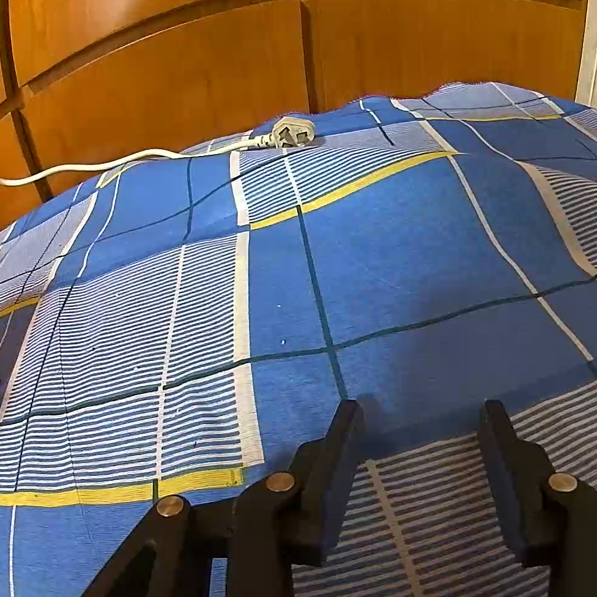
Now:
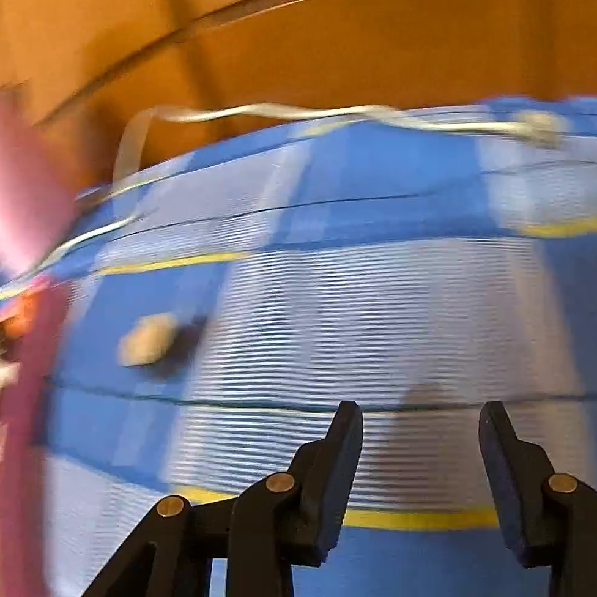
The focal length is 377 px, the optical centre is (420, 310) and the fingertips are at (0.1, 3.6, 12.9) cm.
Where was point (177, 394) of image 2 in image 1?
out of view
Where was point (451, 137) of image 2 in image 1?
[212, 159]
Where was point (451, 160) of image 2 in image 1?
[207, 178]
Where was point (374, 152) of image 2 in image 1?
[154, 185]
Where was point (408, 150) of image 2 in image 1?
[180, 178]
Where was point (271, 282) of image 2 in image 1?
[61, 313]
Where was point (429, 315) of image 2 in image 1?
[173, 309]
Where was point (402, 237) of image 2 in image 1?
[159, 251]
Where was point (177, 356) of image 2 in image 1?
out of view
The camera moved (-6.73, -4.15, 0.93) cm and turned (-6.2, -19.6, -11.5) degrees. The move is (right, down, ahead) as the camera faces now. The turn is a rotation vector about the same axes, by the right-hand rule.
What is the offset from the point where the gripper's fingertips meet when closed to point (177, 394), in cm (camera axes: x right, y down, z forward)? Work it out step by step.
Match in image 1: out of view, so can't triangulate
Depth ~ 16.5 cm
Right of the camera ~ -12.8 cm
Down from the camera ~ 4.4 cm
From the fingertips = (right, down, depth) - fingertips = (-12.8, 4.4, 16.5) - (0.1, 3.6, 12.9) = (-12.9, 0.8, 3.6) cm
Is that point where the fingertips would close? no
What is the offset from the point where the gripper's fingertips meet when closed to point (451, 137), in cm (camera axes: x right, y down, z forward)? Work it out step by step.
Match in image 1: (212, 159)
Lens distortion: too large to triangulate
Depth ~ 26.0 cm
Right of the camera ~ 2.4 cm
Down from the camera ~ -12.9 cm
From the fingertips = (right, down, depth) - fingertips = (2.4, -12.9, 26.0) - (0.1, 3.6, 12.9) = (2.3, -16.5, 13.1) cm
Is that point where the fingertips would close? no
